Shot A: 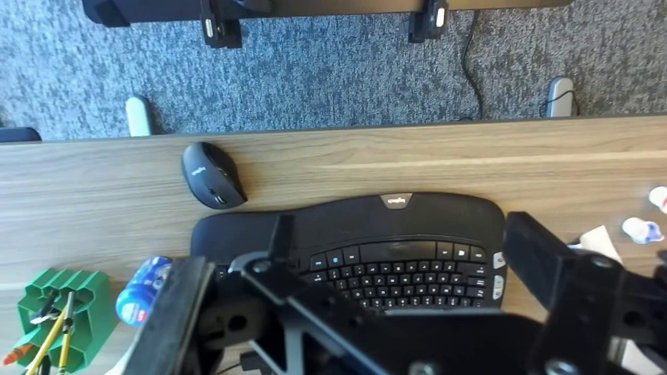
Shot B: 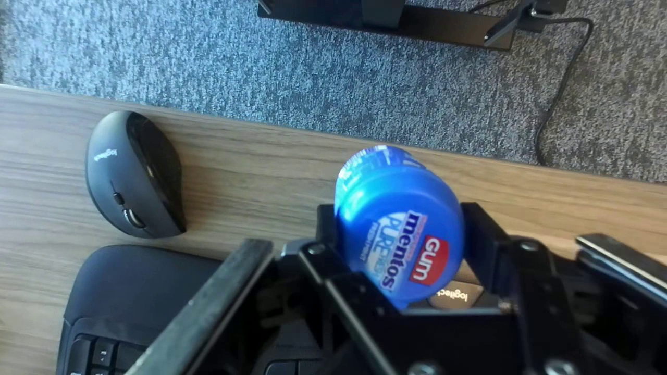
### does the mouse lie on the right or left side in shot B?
Left

